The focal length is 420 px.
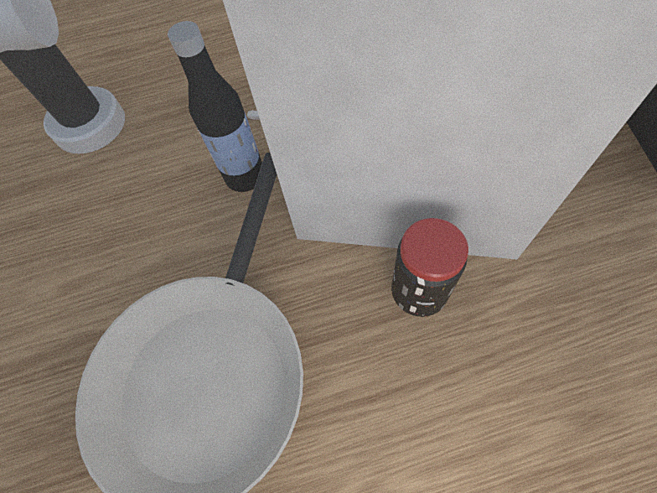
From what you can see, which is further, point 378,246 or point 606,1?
point 378,246

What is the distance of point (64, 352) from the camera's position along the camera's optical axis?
50.5 cm

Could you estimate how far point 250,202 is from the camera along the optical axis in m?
0.508

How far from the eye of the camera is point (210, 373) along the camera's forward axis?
47.7 centimetres

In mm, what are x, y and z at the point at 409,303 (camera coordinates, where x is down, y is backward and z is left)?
(63, -460, -89)

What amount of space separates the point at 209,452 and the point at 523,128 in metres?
0.430

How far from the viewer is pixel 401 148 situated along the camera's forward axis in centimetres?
36.0

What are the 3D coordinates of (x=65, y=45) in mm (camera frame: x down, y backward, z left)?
(-373, -768, 488)

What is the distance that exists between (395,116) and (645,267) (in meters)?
0.387

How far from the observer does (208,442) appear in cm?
44.5

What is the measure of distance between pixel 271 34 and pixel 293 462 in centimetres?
39.8

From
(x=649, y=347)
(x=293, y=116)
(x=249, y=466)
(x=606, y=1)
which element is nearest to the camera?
(x=606, y=1)

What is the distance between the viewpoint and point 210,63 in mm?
428

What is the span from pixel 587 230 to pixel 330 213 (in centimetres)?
32.6

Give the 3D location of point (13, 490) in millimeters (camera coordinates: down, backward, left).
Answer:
(260, -442, 335)

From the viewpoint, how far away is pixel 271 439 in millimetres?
430

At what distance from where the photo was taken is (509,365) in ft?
1.508

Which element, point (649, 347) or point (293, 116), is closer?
point (293, 116)

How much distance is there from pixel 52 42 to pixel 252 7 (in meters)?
0.410

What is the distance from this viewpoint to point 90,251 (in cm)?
56.6

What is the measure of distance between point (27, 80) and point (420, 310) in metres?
0.584

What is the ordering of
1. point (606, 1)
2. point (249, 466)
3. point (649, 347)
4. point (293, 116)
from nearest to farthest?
point (606, 1), point (293, 116), point (249, 466), point (649, 347)
